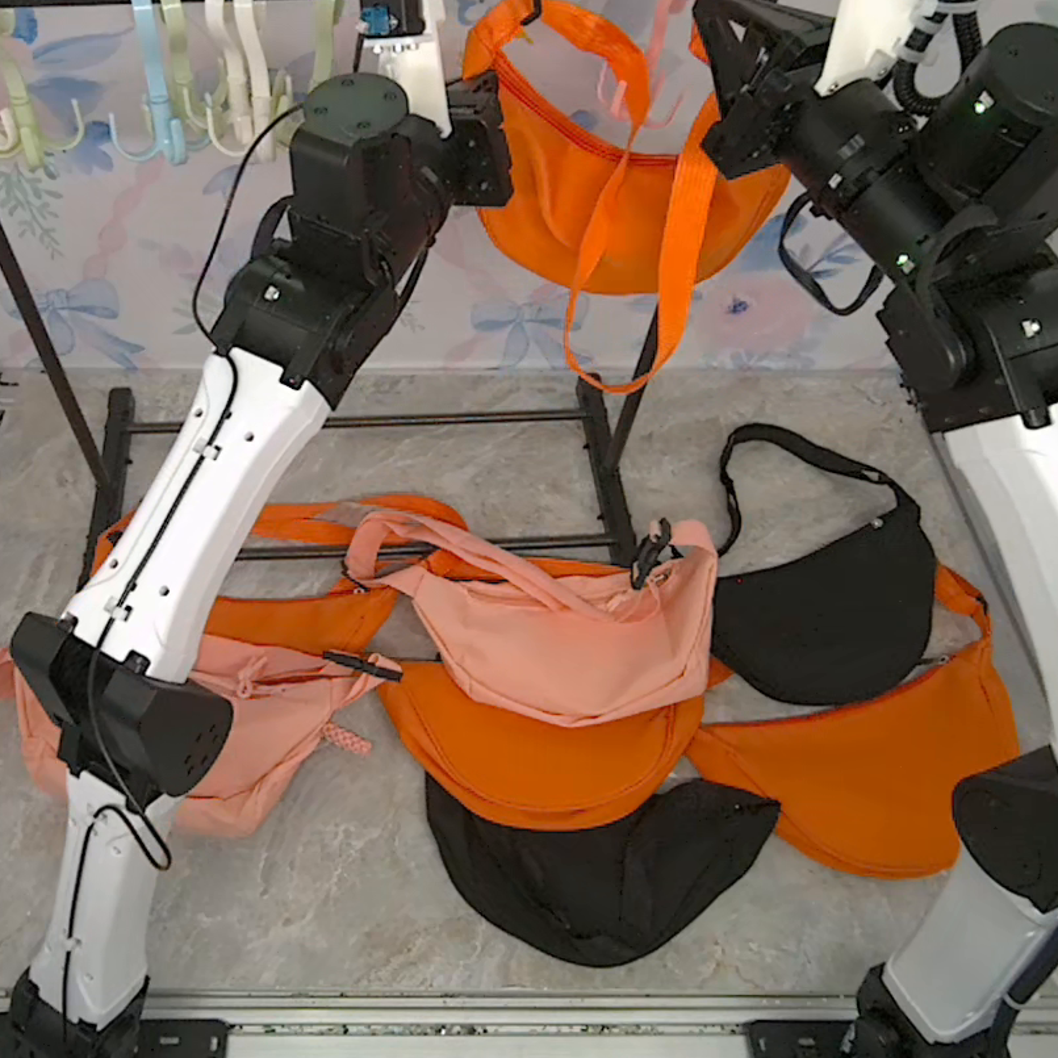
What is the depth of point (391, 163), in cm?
52.6
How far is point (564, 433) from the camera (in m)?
1.196
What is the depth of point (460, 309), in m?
1.193
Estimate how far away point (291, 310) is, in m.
0.543
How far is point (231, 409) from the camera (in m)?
0.532
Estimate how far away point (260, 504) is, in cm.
55.1
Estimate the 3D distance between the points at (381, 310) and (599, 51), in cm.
30.3
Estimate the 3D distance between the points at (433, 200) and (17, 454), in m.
0.746
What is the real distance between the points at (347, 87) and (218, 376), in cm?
17.3
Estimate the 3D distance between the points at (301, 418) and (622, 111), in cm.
37.8
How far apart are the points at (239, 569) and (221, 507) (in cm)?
55.5
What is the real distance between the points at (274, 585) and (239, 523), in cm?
51.5
